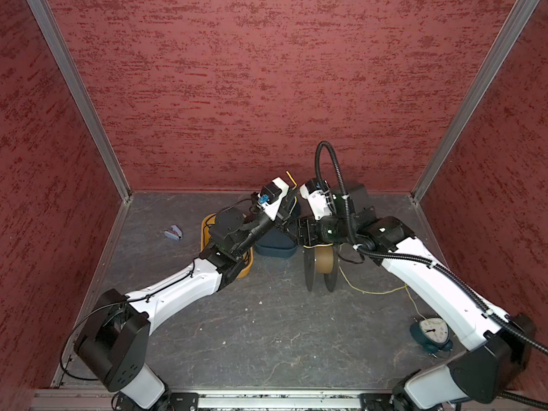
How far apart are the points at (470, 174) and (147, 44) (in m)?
1.04
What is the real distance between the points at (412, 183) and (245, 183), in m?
0.67
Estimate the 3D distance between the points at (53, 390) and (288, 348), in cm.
66.5
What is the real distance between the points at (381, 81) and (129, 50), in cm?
72.9
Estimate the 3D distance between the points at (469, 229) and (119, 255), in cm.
116.0
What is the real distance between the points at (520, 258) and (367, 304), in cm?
40.7
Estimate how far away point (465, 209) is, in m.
0.99
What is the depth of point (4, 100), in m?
0.68
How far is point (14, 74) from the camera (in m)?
0.70
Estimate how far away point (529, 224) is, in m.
0.76
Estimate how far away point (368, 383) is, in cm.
80.5
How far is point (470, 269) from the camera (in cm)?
97.3
